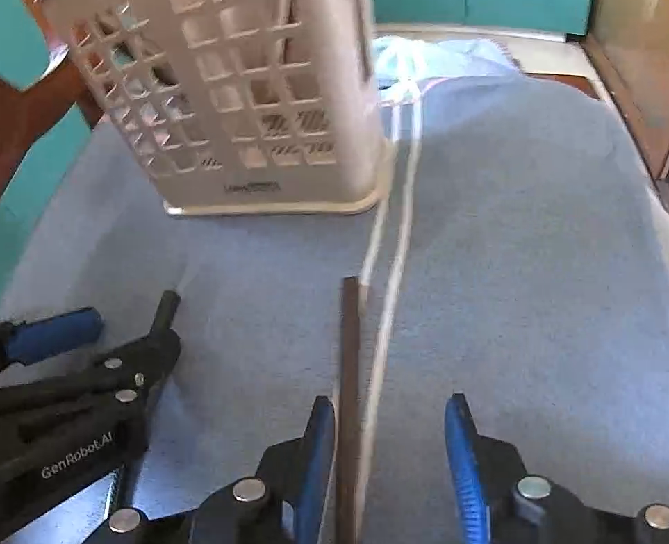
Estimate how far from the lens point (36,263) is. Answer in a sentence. It's roughly 9.5in from the lens.
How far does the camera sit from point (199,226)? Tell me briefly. About 9.1in from the camera.
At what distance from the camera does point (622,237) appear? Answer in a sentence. The camera is 6.4in from point (622,237).
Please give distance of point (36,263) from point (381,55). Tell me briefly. Roughly 11.2in.
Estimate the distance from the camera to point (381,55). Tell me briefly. Roughly 11.2in.
